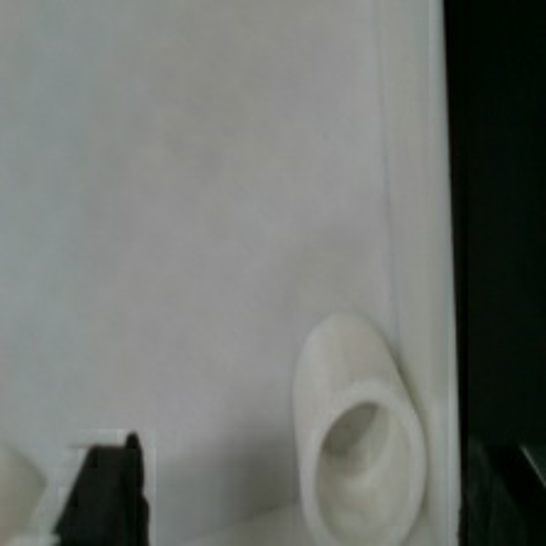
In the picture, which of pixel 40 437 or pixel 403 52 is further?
pixel 40 437

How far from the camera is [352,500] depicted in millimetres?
117

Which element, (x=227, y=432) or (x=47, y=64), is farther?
(x=227, y=432)

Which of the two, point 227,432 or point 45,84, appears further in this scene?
point 227,432

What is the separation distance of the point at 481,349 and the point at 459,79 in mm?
51

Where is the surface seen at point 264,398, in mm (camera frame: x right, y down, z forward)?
(-4, 24, 124)

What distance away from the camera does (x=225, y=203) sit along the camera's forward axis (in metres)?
0.112

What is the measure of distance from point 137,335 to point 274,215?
0.153 ft

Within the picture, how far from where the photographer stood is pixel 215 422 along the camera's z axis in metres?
0.125

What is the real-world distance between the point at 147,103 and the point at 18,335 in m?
0.057

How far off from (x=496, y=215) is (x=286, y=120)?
0.222ft

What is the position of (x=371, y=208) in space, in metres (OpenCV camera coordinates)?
(0.028, -0.010, 0.115)

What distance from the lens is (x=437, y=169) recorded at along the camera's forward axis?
97 millimetres

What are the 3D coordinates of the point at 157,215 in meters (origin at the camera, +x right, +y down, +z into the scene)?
(-0.035, -0.009, 0.112)

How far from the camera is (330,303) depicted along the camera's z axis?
0.119 meters

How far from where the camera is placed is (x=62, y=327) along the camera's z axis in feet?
0.381

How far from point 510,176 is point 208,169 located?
0.299 ft

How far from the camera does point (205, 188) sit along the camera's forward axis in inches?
4.37

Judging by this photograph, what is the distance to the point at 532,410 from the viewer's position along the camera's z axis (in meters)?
0.133

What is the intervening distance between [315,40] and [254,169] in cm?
2.6

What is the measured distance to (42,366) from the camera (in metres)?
0.118
